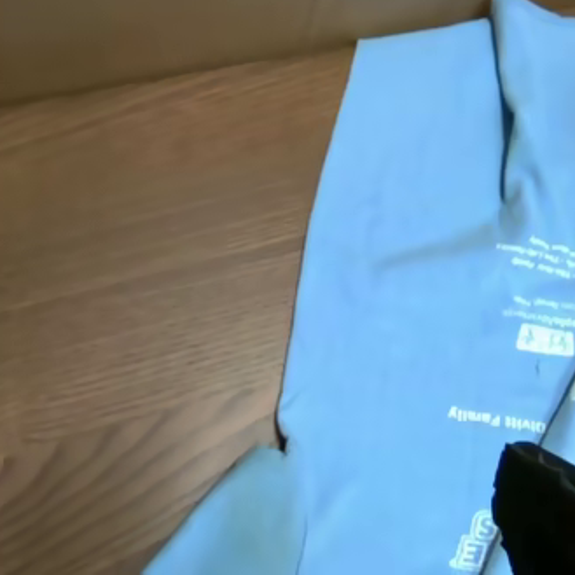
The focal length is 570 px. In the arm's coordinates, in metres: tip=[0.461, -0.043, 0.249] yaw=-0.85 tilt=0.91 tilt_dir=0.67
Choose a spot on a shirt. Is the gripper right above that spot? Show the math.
Shirt: pixel (228, 523)
Where the gripper would land: (191, 514)
Offset right in the image ~ 0.021 m
Offset up in the image ~ -0.005 m
Image right, in the arm's axes = (cos(yaw), sin(yaw)) = (cos(-0.85), sin(-0.85)) = (0.660, -0.751)
Image up, in the arm's axes = (-sin(yaw), cos(yaw)) = (0.751, 0.660)
Move = offset right * image right + offset up * image up = 0.021 * (0.660, -0.751) + (-0.005) * (0.751, 0.660) = (0.010, -0.019) m
New position = tip + move = (0.461, -0.043) + (0.010, -0.019) = (0.471, -0.062) m
Length of the move = sqrt(0.010**2 + (-0.019)**2) = 0.021 m
Lined up (within 0.02 m)? 0.021 >= 0.02, so no
